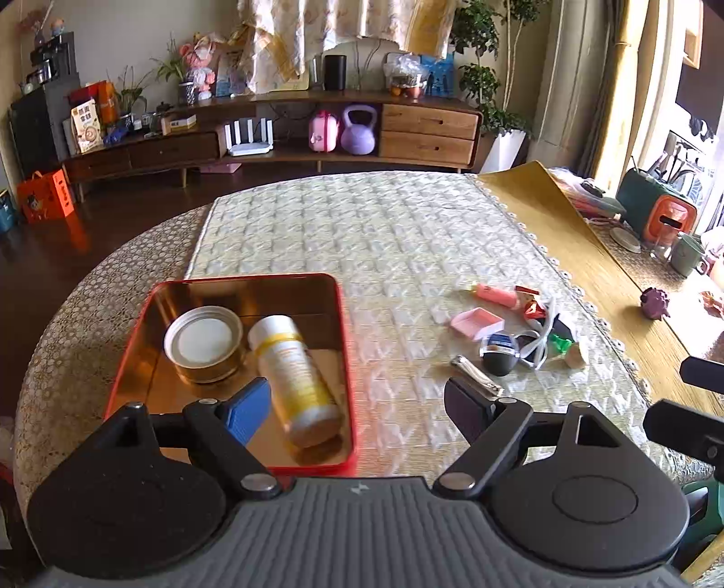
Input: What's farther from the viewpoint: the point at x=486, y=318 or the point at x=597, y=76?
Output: The point at x=597, y=76
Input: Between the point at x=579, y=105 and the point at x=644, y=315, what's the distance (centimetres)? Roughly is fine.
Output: Roughly 157 cm
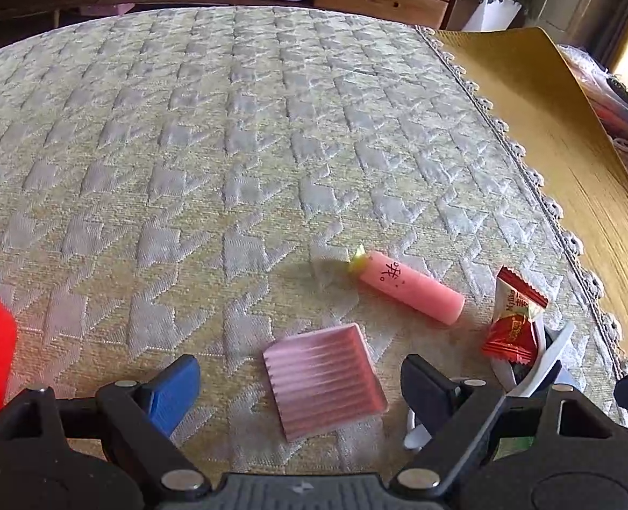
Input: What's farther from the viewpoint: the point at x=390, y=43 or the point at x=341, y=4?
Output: The point at x=341, y=4
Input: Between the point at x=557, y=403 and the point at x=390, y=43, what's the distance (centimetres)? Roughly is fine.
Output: Roughly 43 cm
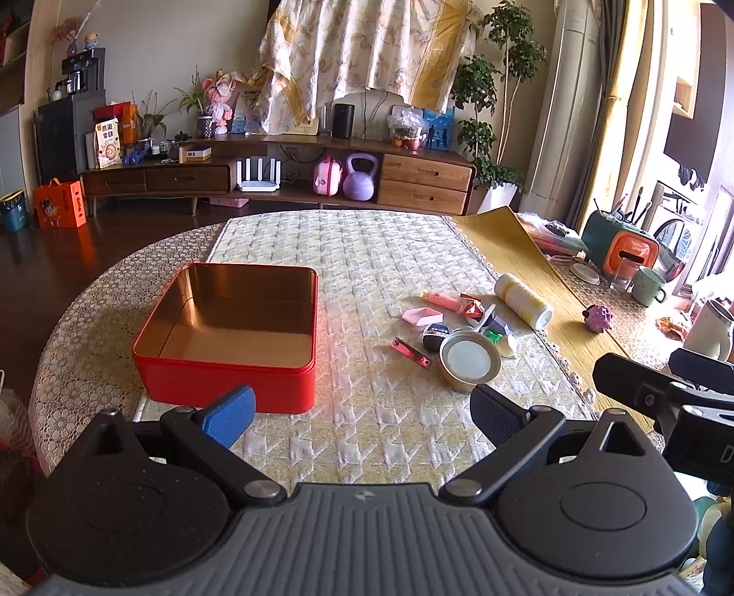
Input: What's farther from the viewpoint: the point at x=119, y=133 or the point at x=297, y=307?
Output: The point at x=119, y=133
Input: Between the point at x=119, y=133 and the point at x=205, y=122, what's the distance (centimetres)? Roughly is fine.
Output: Roughly 76 cm
